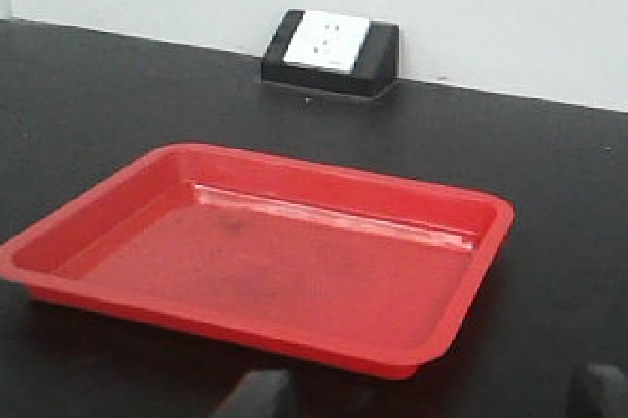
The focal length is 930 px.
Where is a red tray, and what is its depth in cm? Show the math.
Pixel: (345, 267)
Endpoints: (49, 213), (475, 292)
Span in the image = √((475 − 49)² + (292 − 213)²) = 433 px
True span ≈ 33.2 cm
Distance from the camera = focal length × true span ÷ span in the image = 930 × 33.2 ÷ 433 = 71.3 cm
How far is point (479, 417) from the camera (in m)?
0.577
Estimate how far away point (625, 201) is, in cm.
87.8
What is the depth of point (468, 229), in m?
0.791
